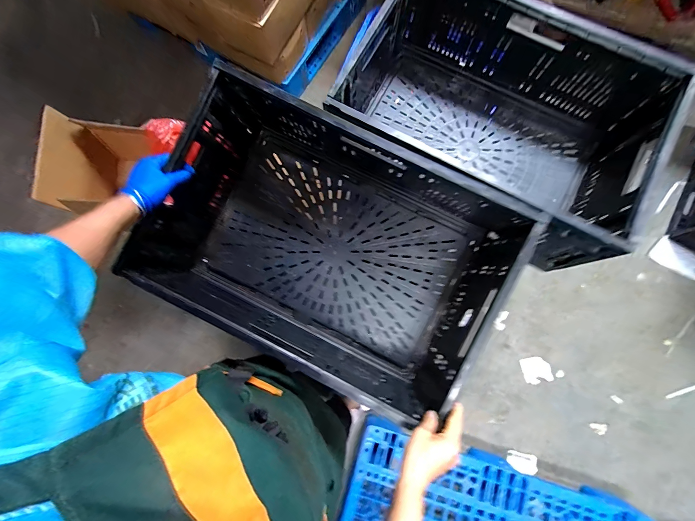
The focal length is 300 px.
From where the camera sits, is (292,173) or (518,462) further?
(518,462)

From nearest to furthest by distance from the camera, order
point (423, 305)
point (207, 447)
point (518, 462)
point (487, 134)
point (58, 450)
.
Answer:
point (58, 450) → point (207, 447) → point (423, 305) → point (487, 134) → point (518, 462)

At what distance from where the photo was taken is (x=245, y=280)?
0.718 m

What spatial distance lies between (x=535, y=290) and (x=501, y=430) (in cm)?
57.8

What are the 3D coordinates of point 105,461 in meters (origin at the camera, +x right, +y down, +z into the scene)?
(-0.145, 0.121, 0.183)

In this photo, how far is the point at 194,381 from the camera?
262 mm

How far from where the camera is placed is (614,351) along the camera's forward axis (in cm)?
124.7

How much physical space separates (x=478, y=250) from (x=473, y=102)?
409 millimetres

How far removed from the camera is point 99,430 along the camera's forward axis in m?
0.191

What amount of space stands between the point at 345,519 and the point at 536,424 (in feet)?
2.650

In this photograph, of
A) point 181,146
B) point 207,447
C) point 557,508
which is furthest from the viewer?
point 557,508

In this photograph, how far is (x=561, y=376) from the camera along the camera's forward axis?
1238mm

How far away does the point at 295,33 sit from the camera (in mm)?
1169

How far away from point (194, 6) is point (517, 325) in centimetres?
168.1

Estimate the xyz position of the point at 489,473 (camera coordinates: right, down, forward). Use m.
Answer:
(0.486, 0.733, 1.044)

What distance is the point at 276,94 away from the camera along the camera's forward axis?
49.0cm

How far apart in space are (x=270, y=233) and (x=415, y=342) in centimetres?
41.9

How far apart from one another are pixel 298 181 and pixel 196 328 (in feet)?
3.195

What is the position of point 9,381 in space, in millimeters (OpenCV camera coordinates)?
(-198, 71, 178)

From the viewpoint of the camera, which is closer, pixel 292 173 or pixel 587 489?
pixel 292 173

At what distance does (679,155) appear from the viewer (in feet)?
4.549

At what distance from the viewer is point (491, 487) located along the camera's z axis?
40.76 inches

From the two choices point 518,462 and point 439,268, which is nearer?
point 439,268
